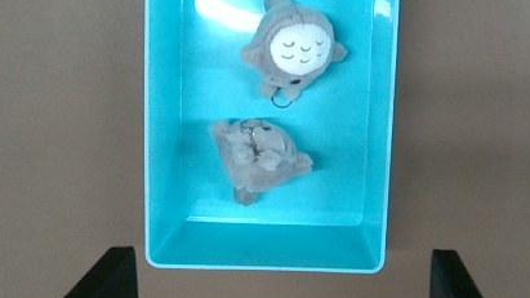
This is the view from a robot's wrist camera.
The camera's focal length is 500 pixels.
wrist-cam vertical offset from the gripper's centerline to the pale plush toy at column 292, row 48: Up by 7.3 centimeters.
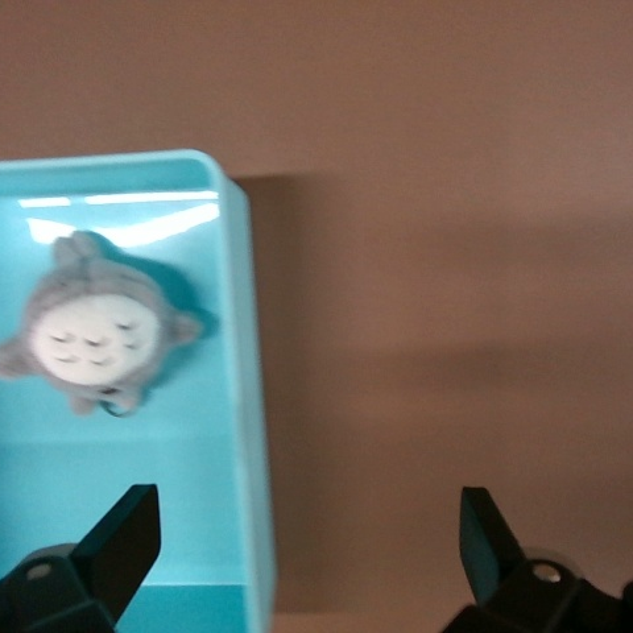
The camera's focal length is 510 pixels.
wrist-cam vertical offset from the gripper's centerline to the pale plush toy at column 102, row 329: Up by 4.7 centimeters.
